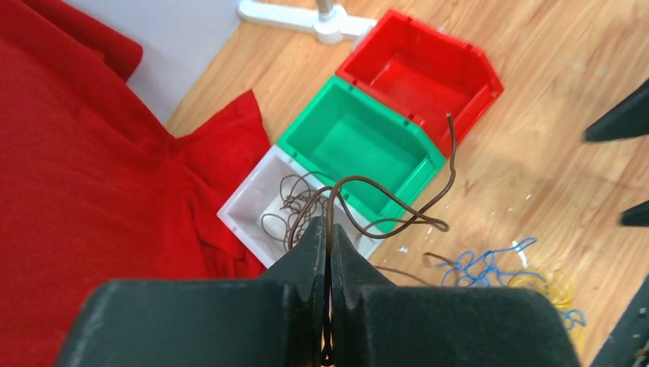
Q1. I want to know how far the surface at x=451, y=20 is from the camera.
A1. 19.6 inches

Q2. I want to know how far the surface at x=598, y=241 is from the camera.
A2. 14.7 inches

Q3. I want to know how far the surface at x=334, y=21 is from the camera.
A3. 20.6 inches

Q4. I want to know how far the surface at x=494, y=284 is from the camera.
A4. 15.4 inches

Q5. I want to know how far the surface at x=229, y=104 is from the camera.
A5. 22.3 inches

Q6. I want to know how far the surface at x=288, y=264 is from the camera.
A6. 3.7 inches

